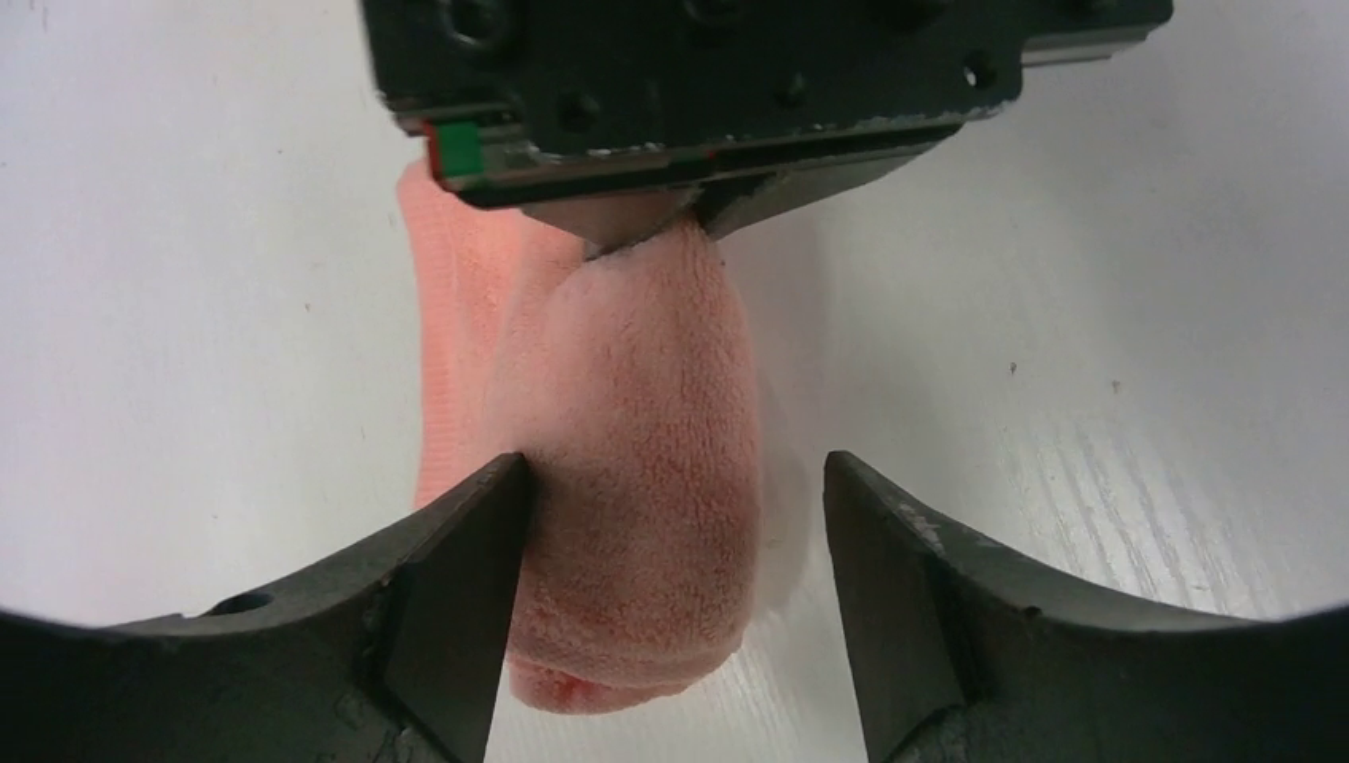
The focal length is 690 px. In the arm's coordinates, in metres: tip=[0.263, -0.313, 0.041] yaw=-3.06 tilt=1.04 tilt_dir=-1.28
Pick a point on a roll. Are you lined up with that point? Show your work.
Roll: pixel (637, 476)
Where the gripper would land, going straight down: (676, 469)
Offset right in the picture ≈ -0.002 m
Offset up in the picture ≈ -0.001 m
Picture right, in the arm's axes = (cos(yaw), sin(yaw)) = (cos(-3.06), sin(-3.06)) = (-0.997, -0.082)
Picture up, in the arm's axes = (-sin(yaw), cos(yaw)) = (0.082, -0.997)
Move = offset right × picture right + offset up × picture up = -0.002 × (-0.997, -0.082) + (-0.001) × (0.082, -0.997) = (0.002, 0.001) m
New position = tip + move = (0.263, -0.313) + (0.002, 0.001) = (0.265, -0.312) m
Length of the move = √(0.002² + 0.001²) = 0.002 m
Lined up (within 0.02 m)? 0.002 < 0.02, so yes
